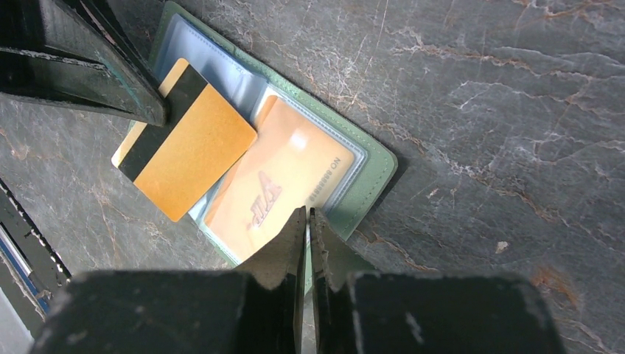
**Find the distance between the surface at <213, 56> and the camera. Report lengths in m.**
0.166 m, roughly.

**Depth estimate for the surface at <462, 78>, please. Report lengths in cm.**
Roughly 12.3 cm.

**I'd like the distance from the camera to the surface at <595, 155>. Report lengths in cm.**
10.9 cm from the camera.

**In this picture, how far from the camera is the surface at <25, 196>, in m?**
I'd say 0.304 m.

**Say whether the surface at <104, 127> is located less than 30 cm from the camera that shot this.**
yep

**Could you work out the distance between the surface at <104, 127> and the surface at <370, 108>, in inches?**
Roughly 7.8 in.

